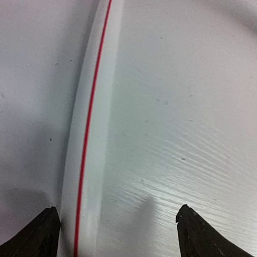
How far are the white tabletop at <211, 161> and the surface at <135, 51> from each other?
12.3 cm

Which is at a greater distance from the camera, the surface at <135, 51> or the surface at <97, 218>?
The surface at <135, 51>

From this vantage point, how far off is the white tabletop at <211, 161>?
14.5 cm

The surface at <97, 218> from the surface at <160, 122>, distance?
8.9 cm

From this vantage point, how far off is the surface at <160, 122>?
14.8 cm

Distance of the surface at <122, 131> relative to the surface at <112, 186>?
4.3 cm

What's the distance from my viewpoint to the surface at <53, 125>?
13.5 cm

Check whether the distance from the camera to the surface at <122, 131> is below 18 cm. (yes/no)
Yes

